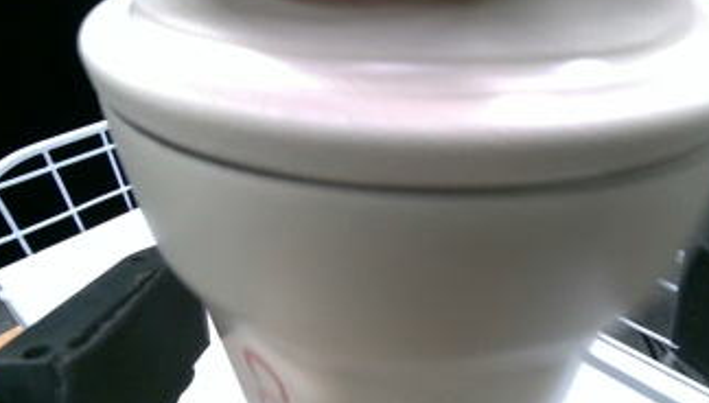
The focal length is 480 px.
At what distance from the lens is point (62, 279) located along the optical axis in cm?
22.9

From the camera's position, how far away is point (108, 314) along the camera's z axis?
63 millimetres

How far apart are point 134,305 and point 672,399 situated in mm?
198

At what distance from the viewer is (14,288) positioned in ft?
0.74

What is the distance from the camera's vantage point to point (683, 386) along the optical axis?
0.578ft

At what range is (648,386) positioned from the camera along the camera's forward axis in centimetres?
17.8

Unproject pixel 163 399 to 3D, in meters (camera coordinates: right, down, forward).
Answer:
(-0.027, 0.029, 0.070)

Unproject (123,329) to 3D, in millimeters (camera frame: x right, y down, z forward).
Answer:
(-29, 16, 63)

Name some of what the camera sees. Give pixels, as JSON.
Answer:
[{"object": "cup", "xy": [425, 224]}]

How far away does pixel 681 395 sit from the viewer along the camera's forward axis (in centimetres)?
17.4

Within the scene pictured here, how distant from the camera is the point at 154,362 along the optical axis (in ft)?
0.23

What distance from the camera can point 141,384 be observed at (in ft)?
0.22

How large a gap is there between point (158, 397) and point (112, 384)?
0.033 ft
